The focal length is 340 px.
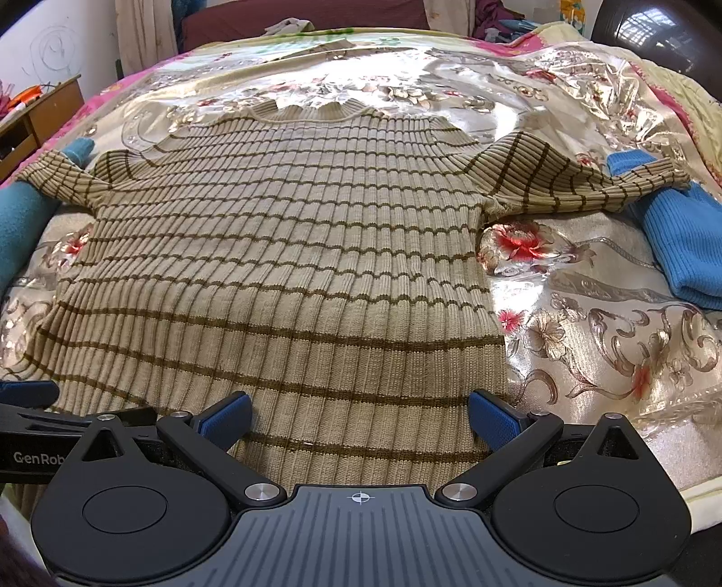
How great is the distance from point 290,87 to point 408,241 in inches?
17.05

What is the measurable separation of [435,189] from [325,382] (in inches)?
7.54

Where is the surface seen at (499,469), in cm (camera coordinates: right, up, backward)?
(3.0, -3.4, -6.3)

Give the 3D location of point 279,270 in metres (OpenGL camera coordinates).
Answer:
(-0.051, 0.026, -0.200)

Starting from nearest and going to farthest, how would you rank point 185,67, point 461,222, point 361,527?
point 361,527 < point 461,222 < point 185,67

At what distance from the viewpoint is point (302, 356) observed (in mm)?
168

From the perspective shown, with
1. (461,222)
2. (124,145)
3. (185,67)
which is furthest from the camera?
(185,67)

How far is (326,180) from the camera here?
27.5cm

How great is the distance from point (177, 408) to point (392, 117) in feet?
1.215

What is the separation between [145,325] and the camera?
178 millimetres

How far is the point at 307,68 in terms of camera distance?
0.568 meters

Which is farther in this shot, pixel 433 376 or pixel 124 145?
pixel 124 145

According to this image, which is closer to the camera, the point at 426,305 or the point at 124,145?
the point at 426,305

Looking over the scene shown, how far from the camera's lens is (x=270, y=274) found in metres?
0.198

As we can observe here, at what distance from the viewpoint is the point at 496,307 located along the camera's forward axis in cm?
19.2

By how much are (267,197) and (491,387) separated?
0.224 meters

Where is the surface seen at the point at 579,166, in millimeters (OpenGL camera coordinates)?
(210, 142, -253)

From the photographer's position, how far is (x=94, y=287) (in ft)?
0.661

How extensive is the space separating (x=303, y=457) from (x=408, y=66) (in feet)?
2.388

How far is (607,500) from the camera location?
0.144 ft

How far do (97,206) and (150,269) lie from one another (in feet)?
0.581

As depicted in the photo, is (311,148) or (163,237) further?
(311,148)

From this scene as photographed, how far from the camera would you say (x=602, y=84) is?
47.6cm
